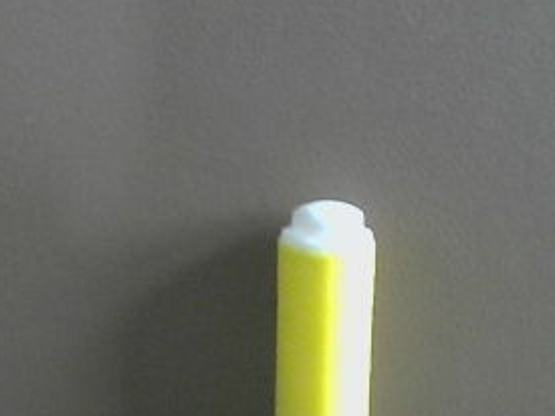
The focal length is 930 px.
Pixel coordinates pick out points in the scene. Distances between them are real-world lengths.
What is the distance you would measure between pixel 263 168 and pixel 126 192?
0.079ft

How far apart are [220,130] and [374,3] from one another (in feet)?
0.112

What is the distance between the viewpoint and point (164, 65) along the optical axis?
0.517 ft

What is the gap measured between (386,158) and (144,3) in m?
0.050

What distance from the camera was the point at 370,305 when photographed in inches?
6.30

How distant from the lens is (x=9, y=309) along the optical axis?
16.4 centimetres

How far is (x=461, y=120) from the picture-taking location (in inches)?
6.40

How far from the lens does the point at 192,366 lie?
168 mm

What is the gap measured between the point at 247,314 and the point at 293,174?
2.6 cm

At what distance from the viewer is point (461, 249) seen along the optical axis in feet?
0.547

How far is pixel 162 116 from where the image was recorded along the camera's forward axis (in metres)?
0.159

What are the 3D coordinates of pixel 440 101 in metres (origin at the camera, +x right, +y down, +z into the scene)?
(0.028, -0.018, 0.162)

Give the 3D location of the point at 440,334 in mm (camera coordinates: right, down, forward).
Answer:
(29, 22, 169)

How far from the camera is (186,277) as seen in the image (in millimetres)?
165

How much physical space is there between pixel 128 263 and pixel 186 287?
11mm

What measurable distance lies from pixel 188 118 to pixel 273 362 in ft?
0.150

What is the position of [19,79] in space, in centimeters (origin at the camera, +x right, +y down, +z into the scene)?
(-4.4, -2.2, 15.7)

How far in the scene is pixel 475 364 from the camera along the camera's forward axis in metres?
0.171
